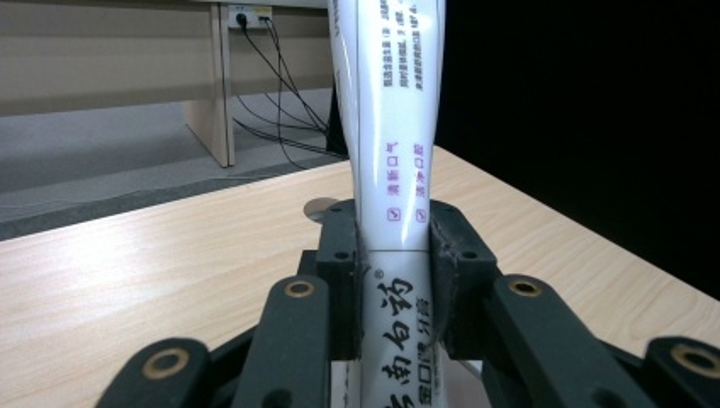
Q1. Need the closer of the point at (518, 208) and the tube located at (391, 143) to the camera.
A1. The tube located at (391, 143).

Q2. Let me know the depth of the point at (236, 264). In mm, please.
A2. 308 millimetres or so.

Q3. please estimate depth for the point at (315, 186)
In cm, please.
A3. Estimated at 43.2 centimetres.

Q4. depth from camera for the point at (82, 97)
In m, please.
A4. Its depth is about 1.214 metres.

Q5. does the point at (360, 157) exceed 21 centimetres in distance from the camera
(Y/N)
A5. N

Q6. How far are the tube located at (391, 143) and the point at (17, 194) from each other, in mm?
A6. Looks like 1719 millimetres.

